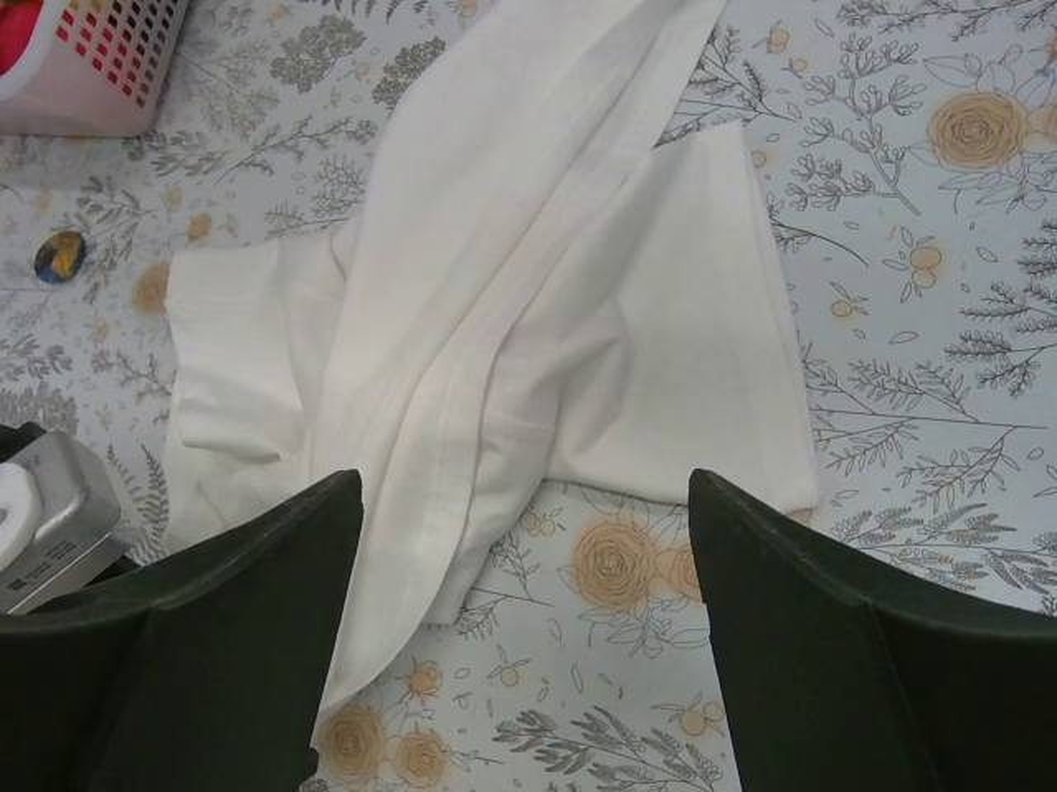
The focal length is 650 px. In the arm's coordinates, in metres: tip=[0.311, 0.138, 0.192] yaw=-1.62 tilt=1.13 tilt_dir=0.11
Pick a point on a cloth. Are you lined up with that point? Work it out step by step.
Cloth: pixel (512, 325)
Going straight down, the gripper lands at: (648, 521)
Gap right in the picture ~ -0.047 m
Gap up in the picture ~ 0.084 m
Picture right, in the arm's axes = (cos(yaw), sin(yaw)) = (cos(-1.62), sin(-1.62)) = (-0.049, -0.999)
Picture up, in the arm's axes = (-sin(yaw), cos(yaw)) = (0.999, -0.049)
Move = gap right * picture right + gap up * picture up = -0.047 * (-0.049, -0.999) + 0.084 * (0.999, -0.049) = (0.086, 0.043) m
Goal = tip + move = (0.311, 0.138) + (0.086, 0.043) = (0.397, 0.181) m
Distance to move = sqrt(0.086**2 + 0.043**2) = 0.096 m
Lined up (within 0.02 m)? 0.096 >= 0.02, so no
